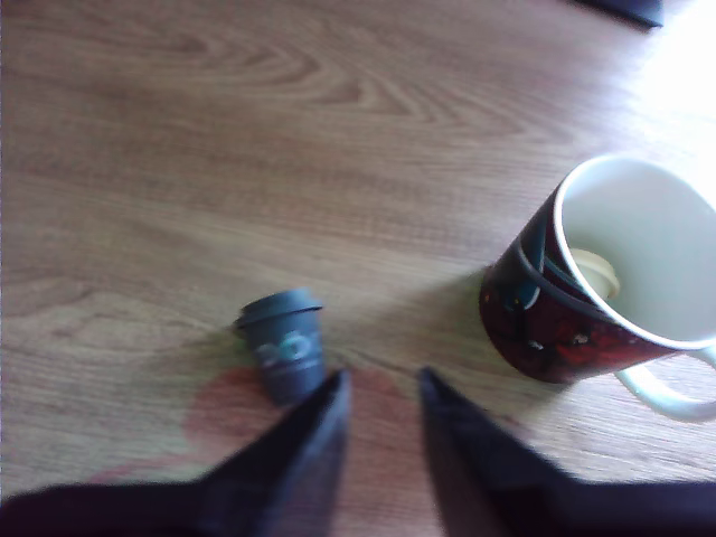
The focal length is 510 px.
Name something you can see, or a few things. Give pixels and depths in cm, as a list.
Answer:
- small dark grey capsule [284, 346]: 19.6 cm
- cream-yellow capsule [594, 273]: 25.8 cm

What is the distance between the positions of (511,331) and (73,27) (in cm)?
28.0

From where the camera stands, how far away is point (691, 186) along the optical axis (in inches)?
8.30

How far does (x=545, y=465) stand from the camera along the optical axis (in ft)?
0.271

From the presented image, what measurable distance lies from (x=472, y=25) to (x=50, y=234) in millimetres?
294

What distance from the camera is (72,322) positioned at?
0.697 feet

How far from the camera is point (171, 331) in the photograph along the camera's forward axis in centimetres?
21.9

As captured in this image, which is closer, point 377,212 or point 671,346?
point 671,346

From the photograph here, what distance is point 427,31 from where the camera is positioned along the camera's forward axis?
34.1 centimetres

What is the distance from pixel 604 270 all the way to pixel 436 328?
0.090m

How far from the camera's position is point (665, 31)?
404 mm

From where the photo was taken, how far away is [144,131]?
26.0 centimetres

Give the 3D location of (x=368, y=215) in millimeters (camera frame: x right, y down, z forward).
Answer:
(6, -28, 267)

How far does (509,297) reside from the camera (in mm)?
220

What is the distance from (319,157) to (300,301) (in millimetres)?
105

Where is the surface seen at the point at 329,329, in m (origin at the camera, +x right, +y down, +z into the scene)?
(-0.013, 0.028, 0.235)

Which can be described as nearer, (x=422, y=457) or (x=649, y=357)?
(x=649, y=357)

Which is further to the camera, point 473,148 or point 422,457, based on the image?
point 473,148
